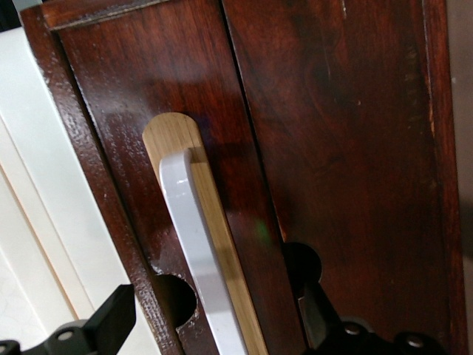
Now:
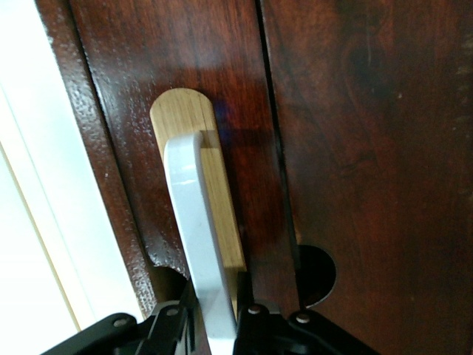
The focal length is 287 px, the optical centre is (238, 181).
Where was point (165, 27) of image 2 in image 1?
[150, 61]
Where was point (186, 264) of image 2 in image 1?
[187, 270]
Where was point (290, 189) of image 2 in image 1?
[272, 193]
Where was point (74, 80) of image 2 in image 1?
[70, 113]
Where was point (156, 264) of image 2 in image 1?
[158, 273]
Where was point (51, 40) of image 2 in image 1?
[47, 80]
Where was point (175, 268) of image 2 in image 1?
[176, 274]
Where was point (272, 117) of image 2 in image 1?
[250, 131]
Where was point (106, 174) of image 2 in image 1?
[105, 195]
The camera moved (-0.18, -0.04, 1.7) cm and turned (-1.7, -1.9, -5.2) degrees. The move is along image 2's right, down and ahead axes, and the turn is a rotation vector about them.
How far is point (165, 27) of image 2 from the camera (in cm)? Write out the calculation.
Same point in image 1: (150, 61)
Lens distortion: small
With the camera's turn undone = (150, 61) rotated by (1.7, 1.9, 5.2) degrees = (171, 45)
Disparity in y = 45 - 27 = 18 px
Pixels from centre = 45 - 181 = -136 px
Depth = (focal length * move down - pixels from centre * move ahead) / disparity = (287 * (-0.04) - (-136) * 1.7) / 18 = (-11.48 - (-231.2)) / 18 = 219.72 / 18 = 12.2 cm
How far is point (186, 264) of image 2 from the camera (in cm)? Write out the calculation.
Same point in image 1: (187, 270)
Lens distortion: small
With the camera's turn undone = (187, 270) rotated by (1.7, 1.9, 5.2) degrees = (190, 256)
Disparity in y = 256 - 264 = -8 px, too small to triangulate
Estimated depth ~ 16.2 cm
